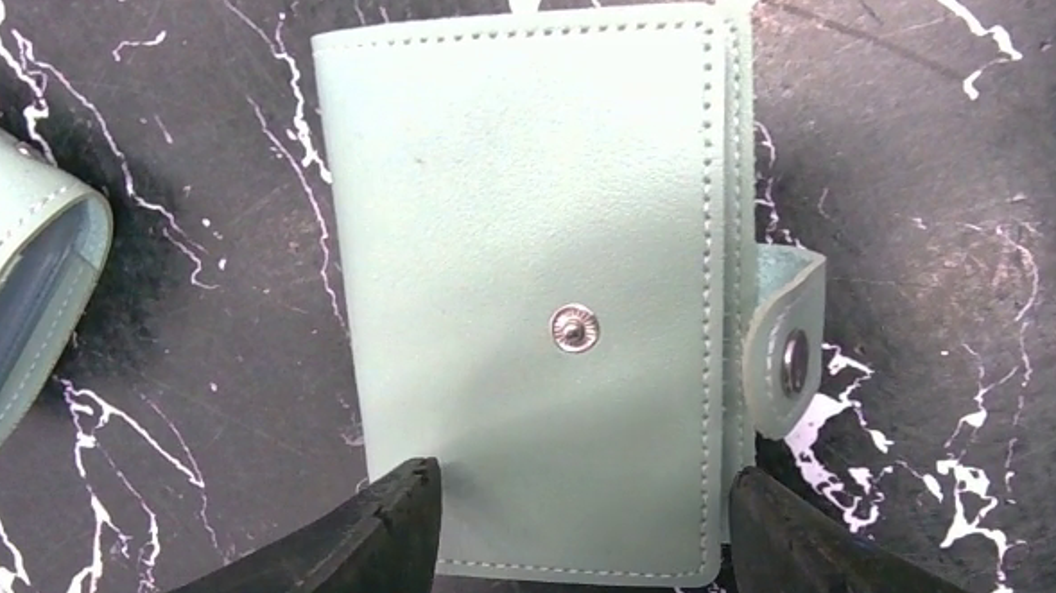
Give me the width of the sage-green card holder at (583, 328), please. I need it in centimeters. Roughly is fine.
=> It measures about 9cm.
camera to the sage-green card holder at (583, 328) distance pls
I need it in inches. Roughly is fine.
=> The camera is 5in from the sage-green card holder at (583, 328).
